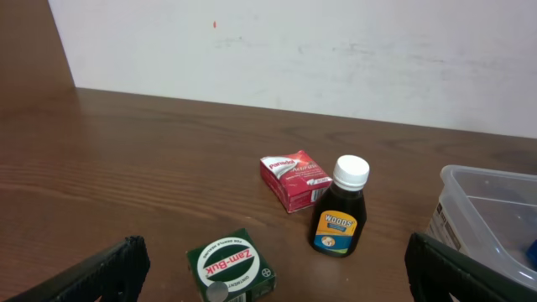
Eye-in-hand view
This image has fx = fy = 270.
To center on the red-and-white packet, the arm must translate right.
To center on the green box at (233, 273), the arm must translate left.
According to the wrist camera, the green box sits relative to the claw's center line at 128 mm down.
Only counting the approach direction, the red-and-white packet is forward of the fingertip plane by 231 mm.
